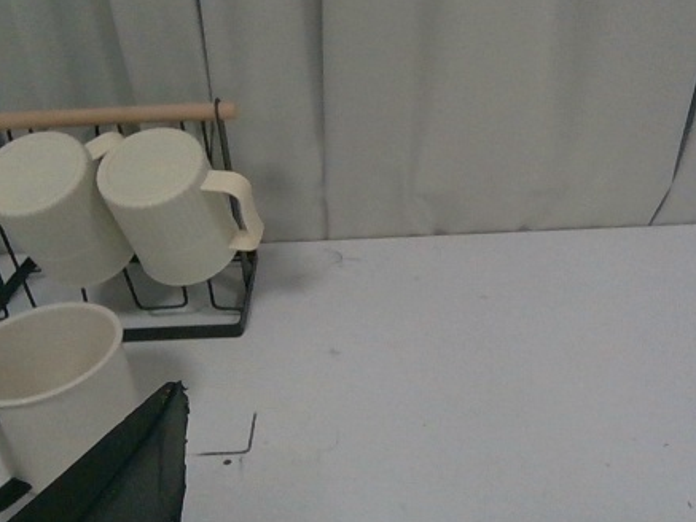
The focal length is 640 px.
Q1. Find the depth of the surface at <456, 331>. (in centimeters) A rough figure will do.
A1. I'd say 53 centimeters.

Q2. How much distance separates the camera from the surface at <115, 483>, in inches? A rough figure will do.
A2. About 3 inches from the camera.

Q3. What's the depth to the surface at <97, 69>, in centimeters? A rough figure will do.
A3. 54 centimeters.

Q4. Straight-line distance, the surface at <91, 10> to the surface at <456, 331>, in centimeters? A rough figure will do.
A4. 40 centimeters or so.

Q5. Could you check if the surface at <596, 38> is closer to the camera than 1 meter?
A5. yes

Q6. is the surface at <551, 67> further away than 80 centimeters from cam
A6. no

